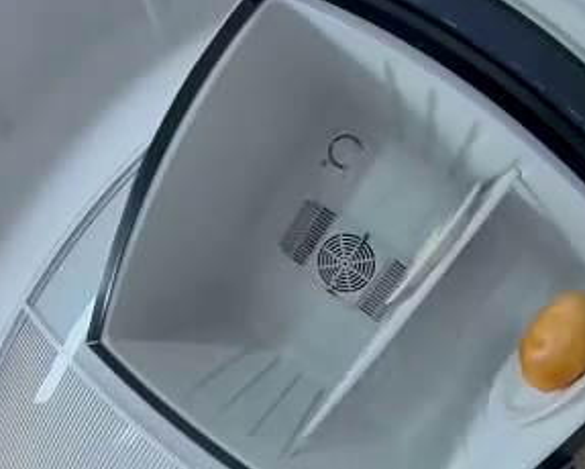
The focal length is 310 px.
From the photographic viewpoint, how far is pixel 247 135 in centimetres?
31.8

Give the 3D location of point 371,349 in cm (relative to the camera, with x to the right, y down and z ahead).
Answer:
(6.4, 9.5, 23.8)

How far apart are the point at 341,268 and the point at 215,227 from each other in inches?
6.37

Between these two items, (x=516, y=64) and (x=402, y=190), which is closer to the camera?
(x=516, y=64)

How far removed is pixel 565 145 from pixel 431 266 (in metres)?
0.128

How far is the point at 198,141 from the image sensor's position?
0.273 m

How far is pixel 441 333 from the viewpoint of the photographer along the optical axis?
0.356 m

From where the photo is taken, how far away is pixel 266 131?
337 mm

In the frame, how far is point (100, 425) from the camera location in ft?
3.128

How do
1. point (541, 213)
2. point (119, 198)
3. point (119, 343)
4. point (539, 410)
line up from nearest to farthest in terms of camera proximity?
point (539, 410), point (541, 213), point (119, 343), point (119, 198)

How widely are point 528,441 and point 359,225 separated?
315mm

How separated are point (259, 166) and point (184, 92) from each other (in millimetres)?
129

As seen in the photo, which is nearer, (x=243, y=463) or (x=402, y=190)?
(x=243, y=463)

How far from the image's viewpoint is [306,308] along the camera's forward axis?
0.429 meters

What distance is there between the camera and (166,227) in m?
0.297

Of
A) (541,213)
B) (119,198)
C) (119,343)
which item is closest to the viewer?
(541,213)

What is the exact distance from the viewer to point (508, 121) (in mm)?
170

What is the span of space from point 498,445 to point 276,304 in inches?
13.40

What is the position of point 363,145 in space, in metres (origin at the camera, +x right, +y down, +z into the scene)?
(0.086, -0.115, 0.398)

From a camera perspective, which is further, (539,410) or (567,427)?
(539,410)

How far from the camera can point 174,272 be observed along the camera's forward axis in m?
0.337

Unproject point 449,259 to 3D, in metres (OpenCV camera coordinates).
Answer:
(0.118, 0.015, 0.216)

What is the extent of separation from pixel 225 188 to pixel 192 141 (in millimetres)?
78
